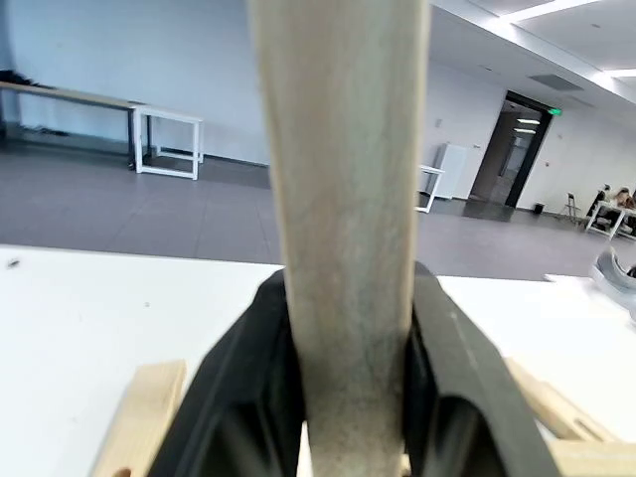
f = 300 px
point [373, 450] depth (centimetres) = 7
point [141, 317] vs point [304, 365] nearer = point [304, 365]
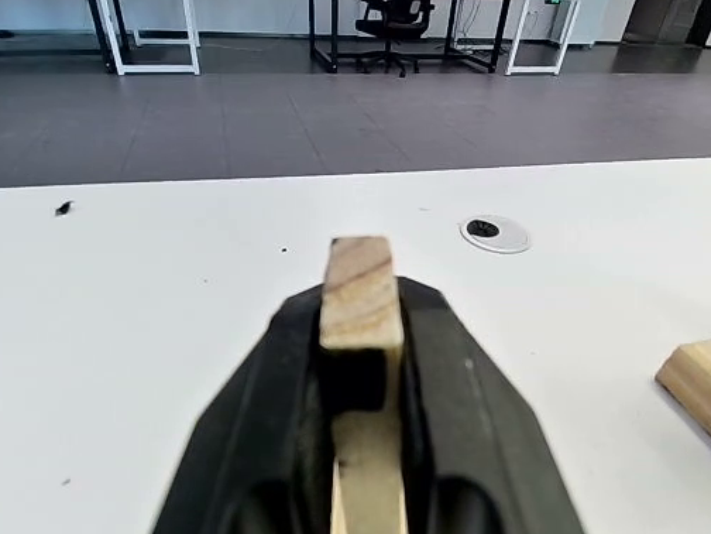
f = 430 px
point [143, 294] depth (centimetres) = 26
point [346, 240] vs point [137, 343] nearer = point [346, 240]
